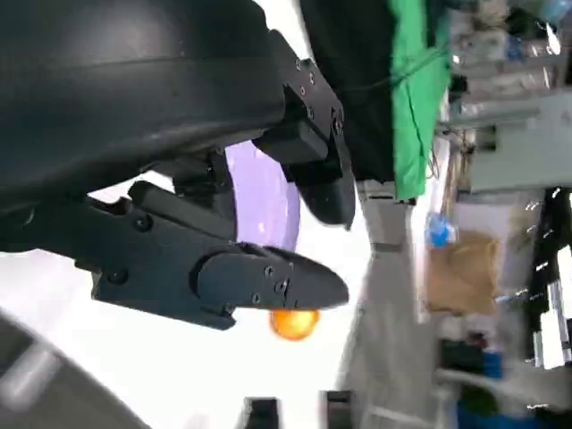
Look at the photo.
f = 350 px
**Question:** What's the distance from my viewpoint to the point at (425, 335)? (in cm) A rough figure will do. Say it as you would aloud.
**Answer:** five hundred thirty-three centimetres

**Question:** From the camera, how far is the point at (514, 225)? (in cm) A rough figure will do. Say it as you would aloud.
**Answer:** five hundred ninety-six centimetres

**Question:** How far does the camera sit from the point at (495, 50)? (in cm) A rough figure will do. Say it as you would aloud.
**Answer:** five hundred twenty-five centimetres

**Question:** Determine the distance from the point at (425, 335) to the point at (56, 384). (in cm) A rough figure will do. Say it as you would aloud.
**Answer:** five hundred thirty-six centimetres

